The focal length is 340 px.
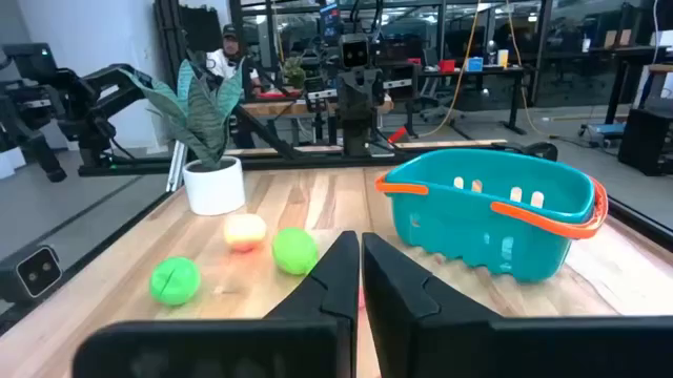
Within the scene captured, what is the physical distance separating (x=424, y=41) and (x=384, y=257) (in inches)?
168.00

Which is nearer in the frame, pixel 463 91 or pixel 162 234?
pixel 162 234

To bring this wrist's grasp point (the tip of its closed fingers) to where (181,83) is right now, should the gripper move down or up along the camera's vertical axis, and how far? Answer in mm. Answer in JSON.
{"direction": "up", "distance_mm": 179}

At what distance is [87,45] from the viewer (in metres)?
3.027

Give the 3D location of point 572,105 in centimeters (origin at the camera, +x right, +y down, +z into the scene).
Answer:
(300.8, -107.7, 430.5)

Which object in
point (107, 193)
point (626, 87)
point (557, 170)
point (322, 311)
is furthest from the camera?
point (626, 87)

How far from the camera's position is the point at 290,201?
59.8cm

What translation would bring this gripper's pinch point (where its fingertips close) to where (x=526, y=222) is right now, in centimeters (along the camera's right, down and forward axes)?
(17.2, 1.2, 21.7)

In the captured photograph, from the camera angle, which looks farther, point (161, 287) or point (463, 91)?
point (463, 91)

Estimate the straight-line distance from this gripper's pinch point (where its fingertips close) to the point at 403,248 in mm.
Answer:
345

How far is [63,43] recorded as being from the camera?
301.4 centimetres

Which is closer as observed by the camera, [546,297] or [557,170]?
[546,297]

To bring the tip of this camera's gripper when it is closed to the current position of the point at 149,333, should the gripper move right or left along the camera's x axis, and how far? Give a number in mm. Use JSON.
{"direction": "left", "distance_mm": 30}

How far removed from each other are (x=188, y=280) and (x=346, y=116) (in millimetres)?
471

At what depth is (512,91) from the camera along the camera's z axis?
3.905 meters

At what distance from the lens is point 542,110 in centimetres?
439.1

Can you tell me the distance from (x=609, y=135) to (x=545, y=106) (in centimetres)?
127.1

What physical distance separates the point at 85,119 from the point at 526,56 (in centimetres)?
452.8

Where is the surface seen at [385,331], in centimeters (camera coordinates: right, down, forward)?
(1.2, 3.4, 8.2)

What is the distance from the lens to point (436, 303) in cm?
6.4

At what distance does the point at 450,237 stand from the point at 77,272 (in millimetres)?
454

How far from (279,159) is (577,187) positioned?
56.9 cm

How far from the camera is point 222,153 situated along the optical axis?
0.562m

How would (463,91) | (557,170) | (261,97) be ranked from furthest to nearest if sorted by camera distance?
(463,91) → (261,97) → (557,170)

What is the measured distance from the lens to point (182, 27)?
0.686m

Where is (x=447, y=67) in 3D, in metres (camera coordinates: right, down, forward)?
(1.142, -1.254, 3.487)

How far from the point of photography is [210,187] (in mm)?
542
